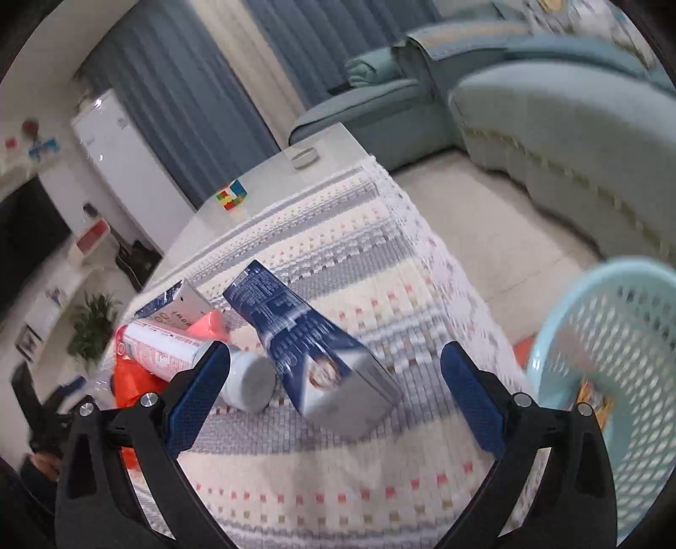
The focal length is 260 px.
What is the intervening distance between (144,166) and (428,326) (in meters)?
2.301

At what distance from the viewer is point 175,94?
59.70 inches

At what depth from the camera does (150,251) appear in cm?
181.6

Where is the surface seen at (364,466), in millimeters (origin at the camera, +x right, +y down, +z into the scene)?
(14, 100, 109)

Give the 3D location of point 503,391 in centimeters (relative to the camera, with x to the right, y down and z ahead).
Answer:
(5.5, 3.9, 6.7)

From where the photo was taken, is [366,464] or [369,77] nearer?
[366,464]

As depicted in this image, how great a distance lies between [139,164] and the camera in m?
1.493

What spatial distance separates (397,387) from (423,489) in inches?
2.24

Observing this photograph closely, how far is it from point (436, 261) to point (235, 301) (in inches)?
5.80

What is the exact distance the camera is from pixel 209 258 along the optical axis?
0.448 meters

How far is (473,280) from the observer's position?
2.053ft

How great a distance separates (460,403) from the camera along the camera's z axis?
0.085 metres

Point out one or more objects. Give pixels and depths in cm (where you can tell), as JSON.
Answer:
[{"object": "blue sofa", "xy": [571, 127]}, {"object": "blue milk carton", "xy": [313, 351], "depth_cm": 10.4}, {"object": "light blue basket", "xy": [613, 359]}]

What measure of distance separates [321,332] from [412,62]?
4.479 ft

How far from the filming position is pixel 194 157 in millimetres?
1926

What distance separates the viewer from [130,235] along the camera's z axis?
1.672 metres

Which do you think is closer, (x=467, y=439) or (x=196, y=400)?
(x=196, y=400)

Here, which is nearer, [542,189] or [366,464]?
[366,464]
